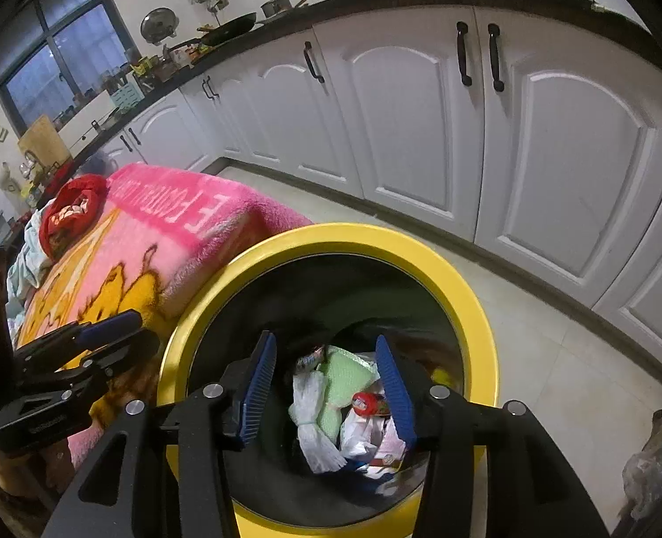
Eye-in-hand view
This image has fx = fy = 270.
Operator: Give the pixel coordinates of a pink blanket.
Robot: x=151, y=256
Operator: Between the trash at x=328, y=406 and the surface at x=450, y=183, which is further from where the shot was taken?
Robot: The surface at x=450, y=183.
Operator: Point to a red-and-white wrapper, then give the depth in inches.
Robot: x=366, y=401, 11.8 inches
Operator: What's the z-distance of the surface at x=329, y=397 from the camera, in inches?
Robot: 13.0 inches.
